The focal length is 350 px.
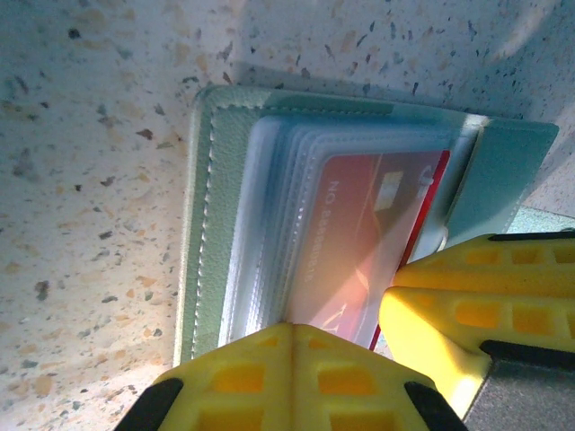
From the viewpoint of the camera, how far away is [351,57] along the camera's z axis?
8.3 centimetres

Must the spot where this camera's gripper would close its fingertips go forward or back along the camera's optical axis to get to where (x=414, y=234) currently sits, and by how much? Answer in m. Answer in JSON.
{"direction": "forward", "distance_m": 0.022}

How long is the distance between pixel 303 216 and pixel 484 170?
90 millimetres

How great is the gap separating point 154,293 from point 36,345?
24mm

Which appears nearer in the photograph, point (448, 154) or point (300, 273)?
point (300, 273)

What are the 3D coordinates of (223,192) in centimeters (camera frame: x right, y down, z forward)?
(-1.3, -0.5, 7.2)

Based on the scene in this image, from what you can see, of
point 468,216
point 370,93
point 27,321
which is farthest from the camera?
point 468,216

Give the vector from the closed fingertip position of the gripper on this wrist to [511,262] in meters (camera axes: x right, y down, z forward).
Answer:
(0.068, -0.019, 0.015)

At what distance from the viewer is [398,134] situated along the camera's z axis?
0.09 metres

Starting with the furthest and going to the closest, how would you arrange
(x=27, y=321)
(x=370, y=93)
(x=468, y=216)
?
(x=468, y=216) > (x=370, y=93) > (x=27, y=321)

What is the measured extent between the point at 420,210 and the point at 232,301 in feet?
0.21

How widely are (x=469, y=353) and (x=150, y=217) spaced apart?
0.248 ft

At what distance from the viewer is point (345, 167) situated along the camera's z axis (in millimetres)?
76

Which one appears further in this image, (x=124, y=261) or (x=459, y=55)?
(x=459, y=55)

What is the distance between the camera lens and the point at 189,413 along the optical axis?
5.5 cm

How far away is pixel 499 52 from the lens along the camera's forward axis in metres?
0.12

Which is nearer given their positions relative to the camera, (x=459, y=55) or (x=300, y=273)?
(x=300, y=273)

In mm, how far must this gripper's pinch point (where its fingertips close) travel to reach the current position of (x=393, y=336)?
35

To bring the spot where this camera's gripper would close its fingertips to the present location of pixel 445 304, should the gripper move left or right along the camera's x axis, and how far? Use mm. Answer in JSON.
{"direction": "right", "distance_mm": 42}

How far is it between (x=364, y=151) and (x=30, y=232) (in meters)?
0.07

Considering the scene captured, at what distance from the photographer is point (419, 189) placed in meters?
0.10

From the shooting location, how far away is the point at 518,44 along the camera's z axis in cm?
12.2

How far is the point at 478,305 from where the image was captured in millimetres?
92

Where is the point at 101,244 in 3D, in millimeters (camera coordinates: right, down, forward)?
(-37, 6, 68)

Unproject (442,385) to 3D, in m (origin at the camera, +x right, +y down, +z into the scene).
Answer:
(0.039, 0.043, 0.086)

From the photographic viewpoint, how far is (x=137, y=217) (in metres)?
0.07

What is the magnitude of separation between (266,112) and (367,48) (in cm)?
3.4
